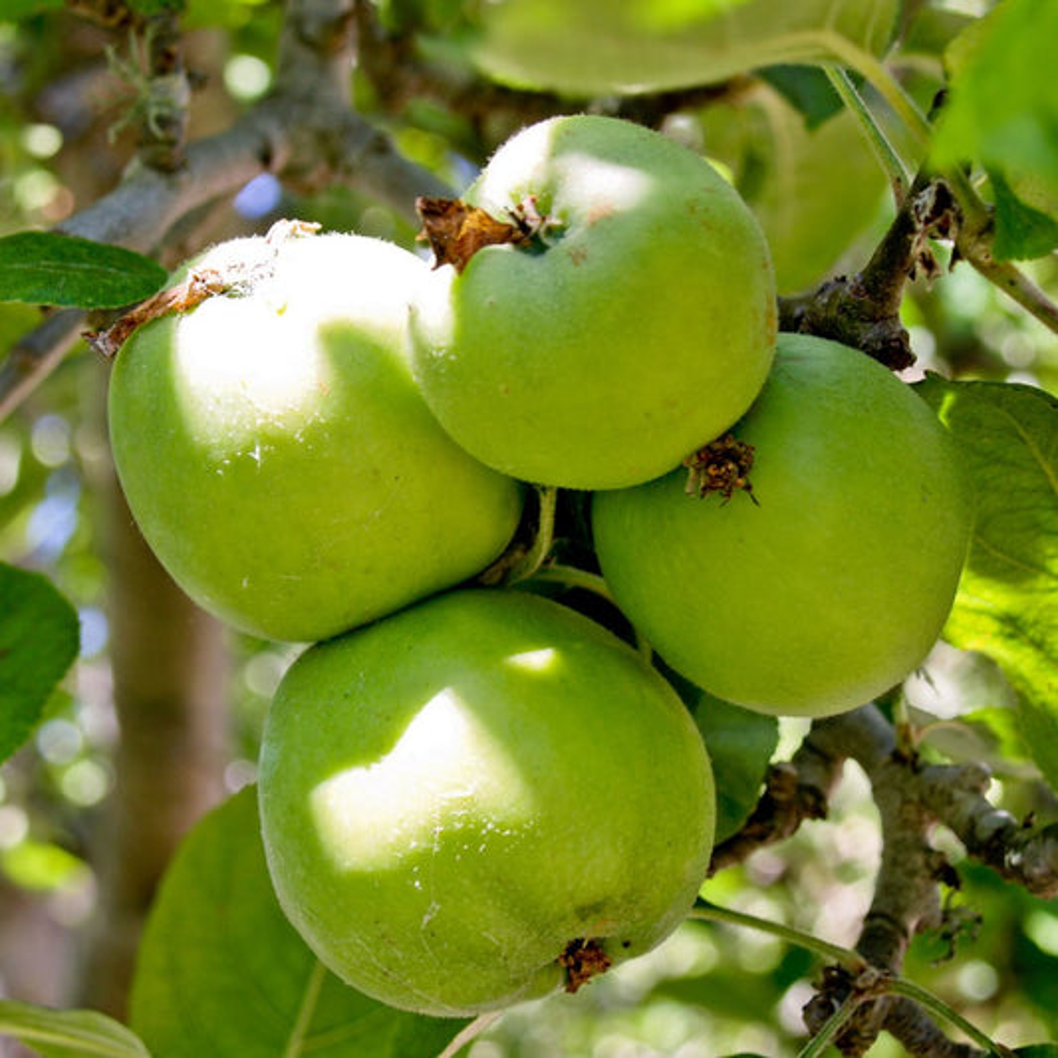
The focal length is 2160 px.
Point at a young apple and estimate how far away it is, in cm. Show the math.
Pixel: (481, 800)
Edge pixels: (263, 800), (711, 804)
Size in pixels = sqrt((711 - 263)^2 + (804 - 800)^2) = 448 px
True size ≈ 6.2 cm
Distance = focal length * true size / size in pixels = 2160 * 6.2 / 448 = 29.9 cm
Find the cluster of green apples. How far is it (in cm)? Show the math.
Pixel: (419, 489)
Edge pixels: (419, 1005), (626, 124)
Size in pixels = sqrt((626 - 419)^2 + (1005 - 124)^2) = 905 px
True size ≈ 12.6 cm
Distance = focal length * true size / size in pixels = 2160 * 12.6 / 905 = 30.1 cm
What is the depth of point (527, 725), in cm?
29.6
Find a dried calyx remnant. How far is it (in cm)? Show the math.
Pixel: (201, 286)
Edge pixels: (92, 346), (318, 225)
Size in pixels = sqrt((318 - 92)^2 + (346 - 225)^2) = 256 px
True size ≈ 3.8 cm
Distance = focal length * true size / size in pixels = 2160 * 3.8 / 256 = 32.1 cm
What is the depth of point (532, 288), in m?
0.281
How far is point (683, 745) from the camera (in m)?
0.311
